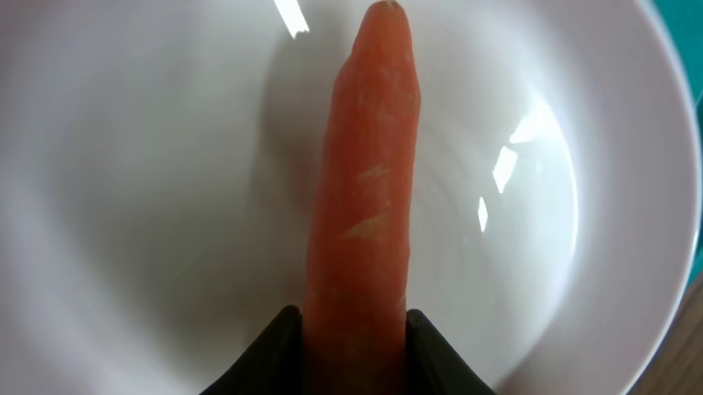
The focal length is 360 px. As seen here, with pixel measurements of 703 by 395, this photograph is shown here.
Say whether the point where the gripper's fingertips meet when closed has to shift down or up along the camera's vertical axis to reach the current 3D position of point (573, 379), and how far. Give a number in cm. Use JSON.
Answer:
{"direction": "down", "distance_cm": 2.1}

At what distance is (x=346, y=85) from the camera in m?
0.073

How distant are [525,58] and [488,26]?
0.012m

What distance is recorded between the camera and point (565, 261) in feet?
0.349

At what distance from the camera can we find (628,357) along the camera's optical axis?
0.097 m

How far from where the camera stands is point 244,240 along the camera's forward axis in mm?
101

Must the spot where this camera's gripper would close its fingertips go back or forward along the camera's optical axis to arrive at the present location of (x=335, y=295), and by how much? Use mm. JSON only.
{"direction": "back", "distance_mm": 22}

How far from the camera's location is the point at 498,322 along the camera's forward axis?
0.373 feet

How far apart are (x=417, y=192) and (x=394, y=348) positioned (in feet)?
0.138

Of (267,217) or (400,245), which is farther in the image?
(267,217)

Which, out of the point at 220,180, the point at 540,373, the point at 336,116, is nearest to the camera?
the point at 336,116

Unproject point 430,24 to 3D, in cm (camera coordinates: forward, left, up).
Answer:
(8.2, -1.8, 4.0)

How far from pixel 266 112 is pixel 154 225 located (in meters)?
0.045

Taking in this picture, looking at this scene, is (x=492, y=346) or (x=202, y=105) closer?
(x=202, y=105)

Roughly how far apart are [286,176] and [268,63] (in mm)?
28

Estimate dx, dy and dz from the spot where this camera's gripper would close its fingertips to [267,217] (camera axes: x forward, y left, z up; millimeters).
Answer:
(4, 23, 28)

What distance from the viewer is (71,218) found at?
9.2 cm

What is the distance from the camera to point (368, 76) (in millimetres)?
72

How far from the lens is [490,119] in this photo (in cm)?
9.1

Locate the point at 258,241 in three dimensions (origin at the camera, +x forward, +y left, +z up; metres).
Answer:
(0.102, 0.027, -0.012)

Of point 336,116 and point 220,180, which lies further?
point 220,180

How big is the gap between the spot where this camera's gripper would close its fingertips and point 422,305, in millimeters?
28

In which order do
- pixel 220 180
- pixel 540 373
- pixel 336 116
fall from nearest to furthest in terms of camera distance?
pixel 336 116 → pixel 220 180 → pixel 540 373

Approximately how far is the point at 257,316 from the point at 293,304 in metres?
0.012

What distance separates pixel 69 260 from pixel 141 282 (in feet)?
0.062

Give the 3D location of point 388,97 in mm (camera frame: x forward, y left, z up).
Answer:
(72, -7, 20)

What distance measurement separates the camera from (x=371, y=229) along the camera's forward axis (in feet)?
0.236
